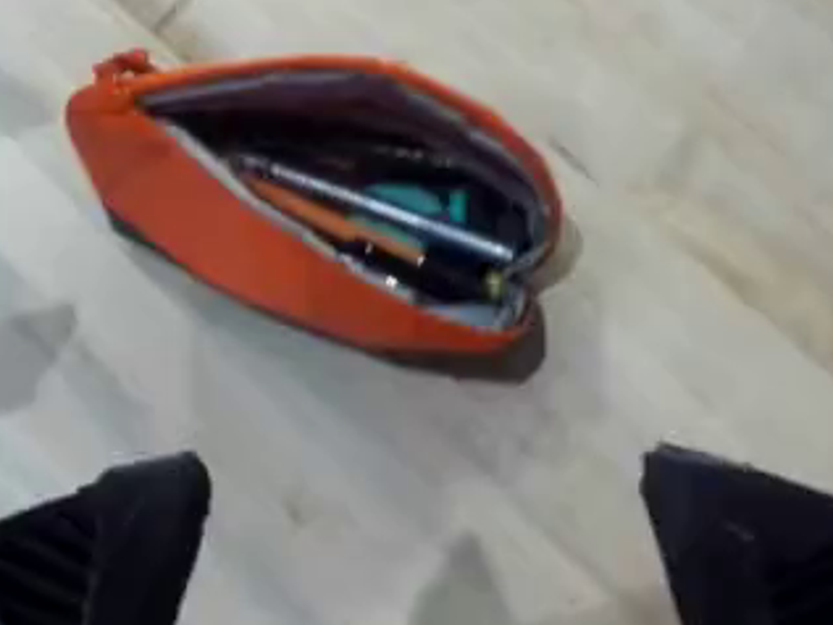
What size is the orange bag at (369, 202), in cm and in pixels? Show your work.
Actual span ~ 21.5 cm
Edge pixels: (71, 98), (540, 262)
Span in the image = sqrt((540 - 71)**2 + (262 - 98)**2) = 497 px
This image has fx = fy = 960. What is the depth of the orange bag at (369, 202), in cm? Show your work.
Distance from the camera = focal length * actual span / span in the image = 960 * 21.5 / 497 = 41.5 cm
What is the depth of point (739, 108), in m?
0.441
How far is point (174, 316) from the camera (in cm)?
47.8
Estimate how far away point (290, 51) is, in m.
0.485
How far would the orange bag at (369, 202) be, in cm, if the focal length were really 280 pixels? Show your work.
Distance from the camera = focal length * actual span / span in the image = 280 * 21.5 / 497 = 12.1 cm
